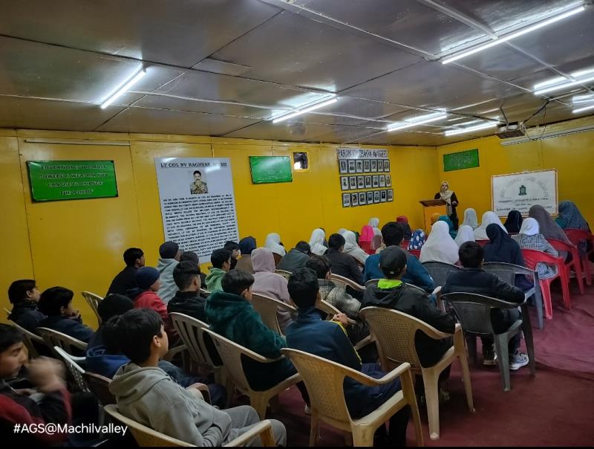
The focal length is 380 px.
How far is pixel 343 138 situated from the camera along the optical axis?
800 cm

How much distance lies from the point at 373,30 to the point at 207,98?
2.05 m

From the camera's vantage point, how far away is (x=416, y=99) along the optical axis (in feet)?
17.4

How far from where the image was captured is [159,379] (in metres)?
1.45

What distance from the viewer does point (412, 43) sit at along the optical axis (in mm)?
3250

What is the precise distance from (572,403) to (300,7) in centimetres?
306

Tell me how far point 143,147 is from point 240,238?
2.10 meters

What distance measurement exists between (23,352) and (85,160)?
3923mm

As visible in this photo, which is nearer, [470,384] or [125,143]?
[470,384]

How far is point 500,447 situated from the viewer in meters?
1.98

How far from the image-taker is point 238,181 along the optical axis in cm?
658

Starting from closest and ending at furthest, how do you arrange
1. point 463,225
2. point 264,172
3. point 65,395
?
point 65,395
point 463,225
point 264,172

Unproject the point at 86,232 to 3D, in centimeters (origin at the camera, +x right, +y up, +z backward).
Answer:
(-274, -10, -496)

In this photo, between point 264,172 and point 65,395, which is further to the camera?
point 264,172

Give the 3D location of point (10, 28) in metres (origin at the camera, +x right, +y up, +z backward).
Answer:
(-1.76, 1.20, -2.34)

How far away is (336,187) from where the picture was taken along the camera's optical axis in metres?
8.33

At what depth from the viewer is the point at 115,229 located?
5.21 metres

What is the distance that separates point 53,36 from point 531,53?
424cm

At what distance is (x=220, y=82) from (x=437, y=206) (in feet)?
22.9

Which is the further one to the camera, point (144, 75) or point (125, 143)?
point (125, 143)

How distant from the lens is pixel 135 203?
5418mm

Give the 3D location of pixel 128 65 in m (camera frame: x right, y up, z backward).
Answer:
(-1.37, 1.29, -3.10)

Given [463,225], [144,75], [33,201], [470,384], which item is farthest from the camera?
[463,225]
